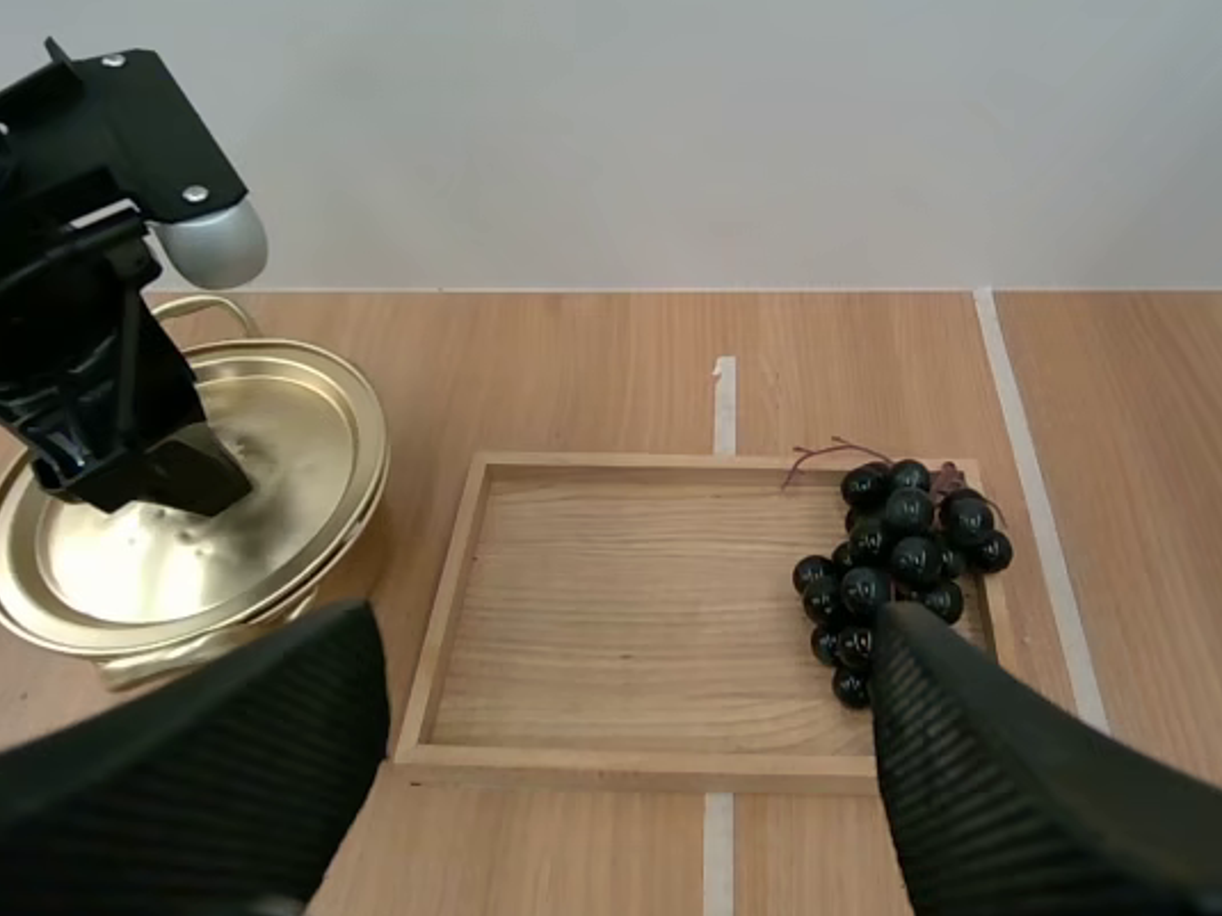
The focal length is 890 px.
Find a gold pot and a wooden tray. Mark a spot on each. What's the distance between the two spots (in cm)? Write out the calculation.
Gold pot: at (145, 590), depth ≈ 36.1 cm
Wooden tray: at (617, 640), depth ≈ 41.1 cm
Difference across the image ≈ 19.2 cm
Depth difference = 41.1 - 36.1 = 5.0 cm
Total distance = √(difference across the image² + depth difference²) = √(19.2² + 5.0²) = 19.8 cm
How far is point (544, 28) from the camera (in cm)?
44.4
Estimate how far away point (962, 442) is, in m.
0.494
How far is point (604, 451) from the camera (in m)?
0.493
